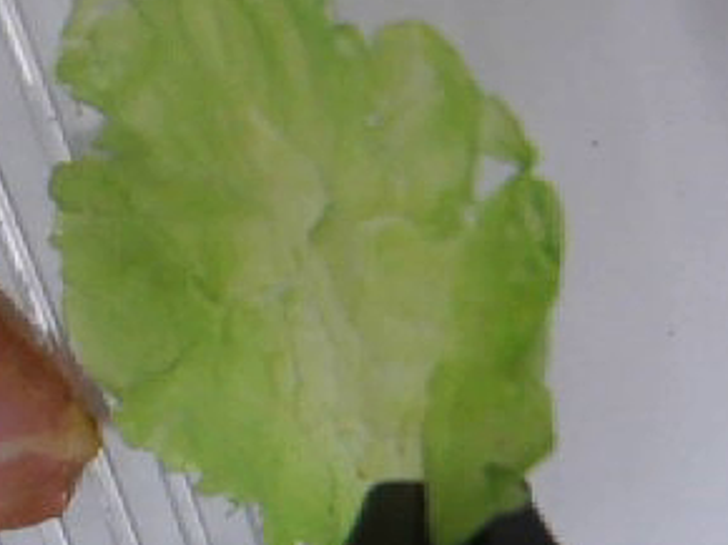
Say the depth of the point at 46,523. Roughly 20.5 cm.
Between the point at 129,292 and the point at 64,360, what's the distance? Roughly 1.8 cm.
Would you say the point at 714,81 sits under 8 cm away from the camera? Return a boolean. False
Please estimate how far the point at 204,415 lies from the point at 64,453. Roughly 2.6 cm.
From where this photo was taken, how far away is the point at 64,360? Roughly 19.2 cm.
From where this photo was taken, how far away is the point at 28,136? Roughly 18.2 cm.
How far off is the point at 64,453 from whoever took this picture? Roughly 19.4 cm.
